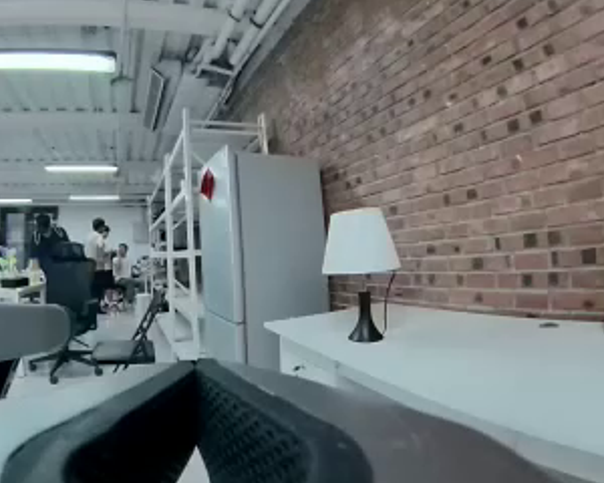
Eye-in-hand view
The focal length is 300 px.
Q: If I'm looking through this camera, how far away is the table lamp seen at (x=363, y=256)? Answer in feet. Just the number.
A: 2.7
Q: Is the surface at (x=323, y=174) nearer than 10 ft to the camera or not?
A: Yes.
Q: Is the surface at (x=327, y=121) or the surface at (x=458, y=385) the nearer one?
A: surface at (x=458, y=385)
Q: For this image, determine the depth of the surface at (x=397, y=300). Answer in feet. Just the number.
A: 4.5
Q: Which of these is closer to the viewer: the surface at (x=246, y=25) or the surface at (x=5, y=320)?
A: surface at (x=5, y=320)
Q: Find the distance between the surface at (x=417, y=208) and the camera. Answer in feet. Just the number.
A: 4.2
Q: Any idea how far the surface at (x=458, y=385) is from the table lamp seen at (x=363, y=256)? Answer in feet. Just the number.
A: 1.2
